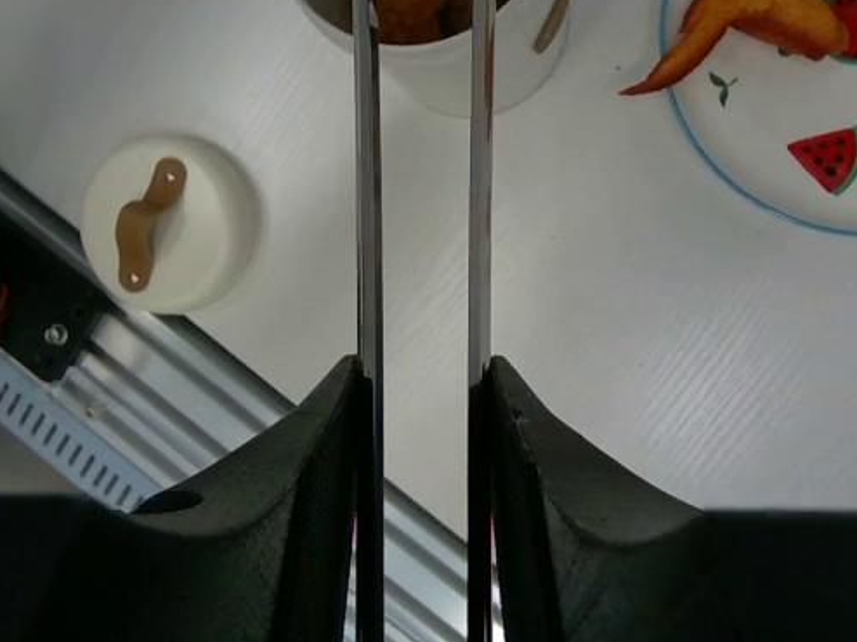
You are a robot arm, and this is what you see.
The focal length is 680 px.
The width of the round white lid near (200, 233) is eleven centimetres.
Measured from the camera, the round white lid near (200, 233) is thirty-nine centimetres away.
